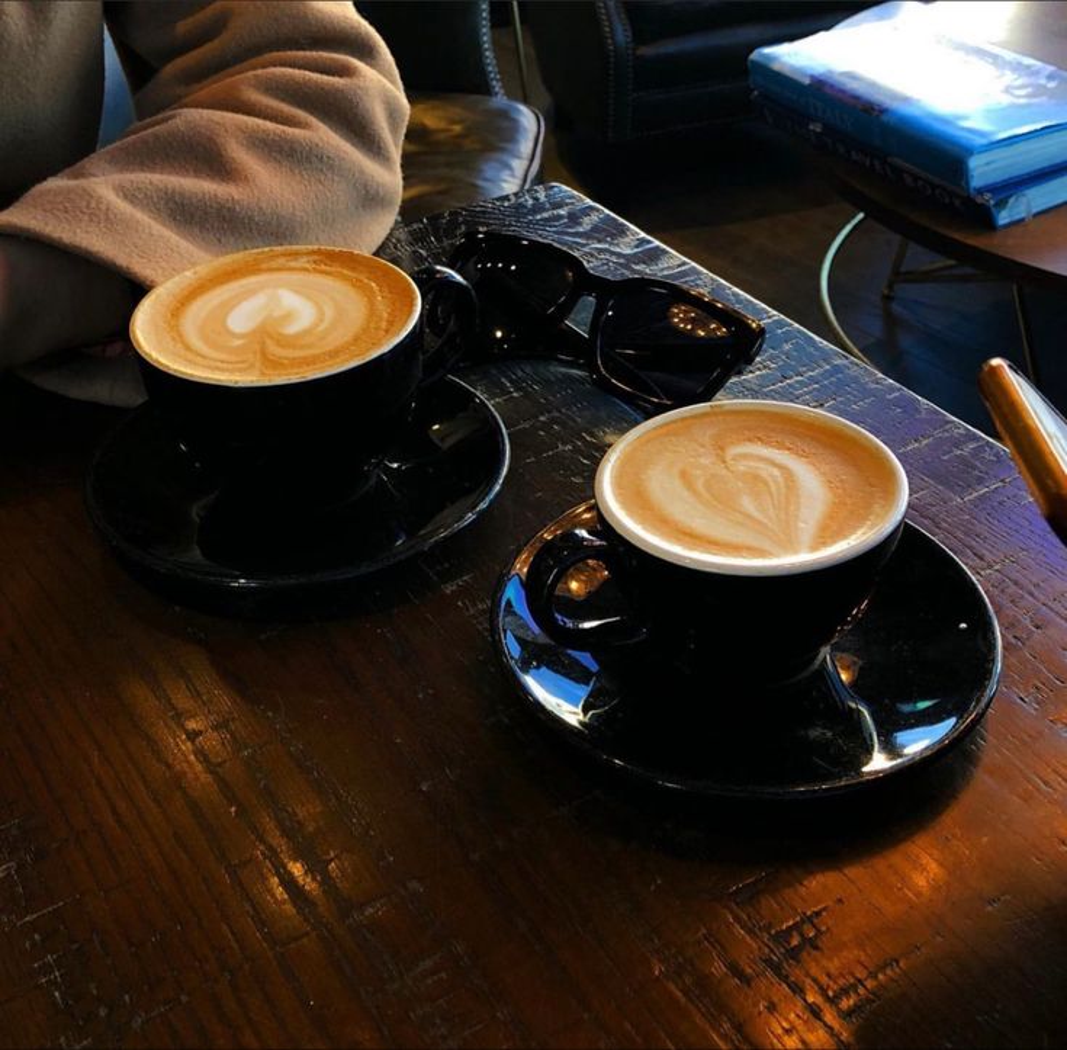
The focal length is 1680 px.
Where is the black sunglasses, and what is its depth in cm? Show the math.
Position in the image: (620, 321)
Edge pixels: (449, 263), (751, 362)
Apparent size = √((751 − 449)² + (362 − 263)²) = 318 px
Physical size ≈ 13.0 cm
Depth = focal length × physical size / apparent size = 1680 × 13.0 / 318 = 68.7 cm
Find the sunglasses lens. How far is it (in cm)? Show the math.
Position in the image: (671, 346)
Edge pixels: (600, 339), (754, 355)
Apparent size = √((754 − 600)² + (355 − 339)²) = 155 px
Physical size ≈ 6.1 cm
Depth = focal length × physical size / apparent size = 1680 × 6.1 / 155 = 66.1 cm
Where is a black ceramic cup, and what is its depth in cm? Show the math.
Position in the image: (706, 584)
Edge pixels: (529, 601), (889, 555)
Apparent size = √((889 − 529)² + (601 − 555)²) = 363 px
Physical size ≈ 10.7 cm
Depth = focal length × physical size / apparent size = 1680 × 10.7 / 363 = 49.5 cm
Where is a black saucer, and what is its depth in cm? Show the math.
Position in the image: (790, 725)
Edge pixels: (524, 699), (999, 673)
Apparent size = √((999 − 524)² + (699 − 673)²) = 476 px
Physical size ≈ 14.6 cm
Depth = focal length × physical size / apparent size = 1680 × 14.6 / 476 = 51.5 cm
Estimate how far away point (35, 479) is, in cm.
65.5
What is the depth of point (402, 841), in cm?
49.9
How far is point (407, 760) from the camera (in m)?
0.523
